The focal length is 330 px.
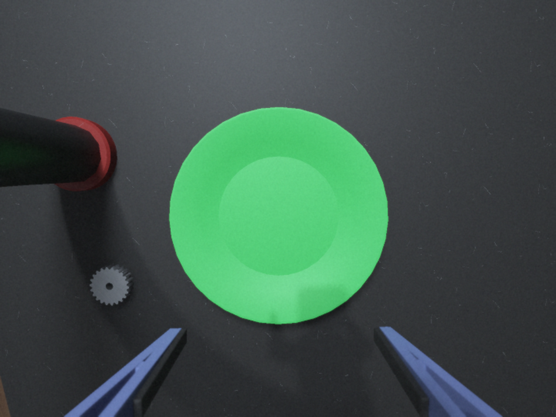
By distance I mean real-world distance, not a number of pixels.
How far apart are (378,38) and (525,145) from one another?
0.229 meters

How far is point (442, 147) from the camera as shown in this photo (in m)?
0.420

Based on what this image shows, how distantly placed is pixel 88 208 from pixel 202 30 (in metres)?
0.267

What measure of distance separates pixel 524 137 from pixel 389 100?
0.583ft

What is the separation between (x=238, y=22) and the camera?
0.405 metres

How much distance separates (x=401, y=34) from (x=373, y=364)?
42.7 cm

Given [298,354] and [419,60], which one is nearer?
[419,60]

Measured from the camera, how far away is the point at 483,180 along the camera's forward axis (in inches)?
16.72

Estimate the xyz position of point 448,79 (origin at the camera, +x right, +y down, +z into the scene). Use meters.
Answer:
(0.211, -0.160, 0.411)

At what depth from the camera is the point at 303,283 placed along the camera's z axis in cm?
43.1

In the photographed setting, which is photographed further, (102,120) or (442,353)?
(442,353)

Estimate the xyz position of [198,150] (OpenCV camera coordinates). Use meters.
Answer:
(-0.095, -0.069, 0.399)

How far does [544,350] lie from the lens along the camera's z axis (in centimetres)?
44.9

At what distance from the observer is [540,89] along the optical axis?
0.412 metres

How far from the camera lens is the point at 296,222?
42.7 centimetres

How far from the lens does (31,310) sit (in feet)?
1.459
